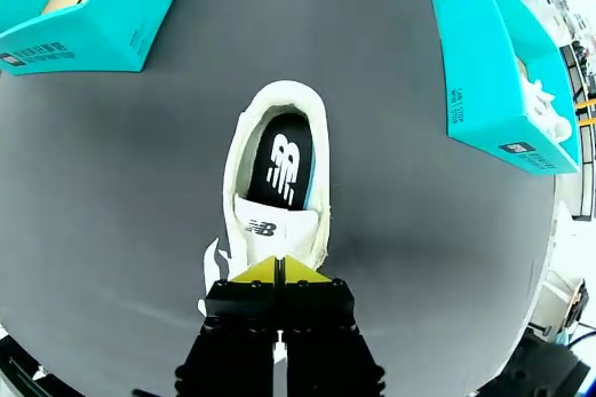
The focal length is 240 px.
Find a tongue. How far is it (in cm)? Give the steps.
Location: (279, 232)
Opposite edges: (244, 230), (312, 244)
Span in pixels = sqrt((312 - 244)**2 + (244 - 230)**2) = 69 px
Real span ~ 4.3 cm
Depth = focal length * real span / span in pixels = 240 * 4.3 / 69 = 15.0 cm
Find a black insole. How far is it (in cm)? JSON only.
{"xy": [281, 166], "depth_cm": 21.2}
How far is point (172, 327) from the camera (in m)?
0.23
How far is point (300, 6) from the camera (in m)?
0.27
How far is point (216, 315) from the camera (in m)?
0.06
